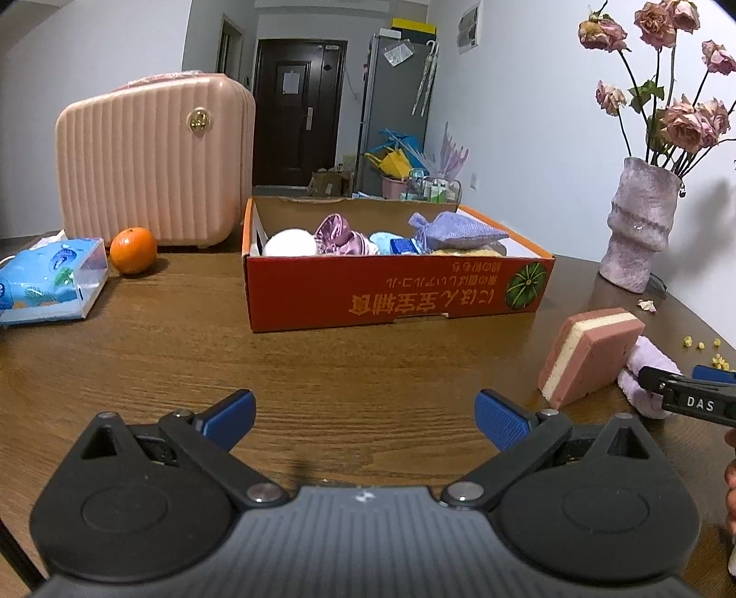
[request] Quick one: depth of pixel <383, 59>? Tell me briefly.
[reply] Depth: 231.8 centimetres.
[request] Pixel <600, 216> — depth? Answer in a sentence.
[reply] The camera is 84.2 centimetres from pixel <600, 216>.
[request] What's the range from the camera to pixel <186, 460>? Tell me briefly.
[reply] Looks like 7.1 centimetres.
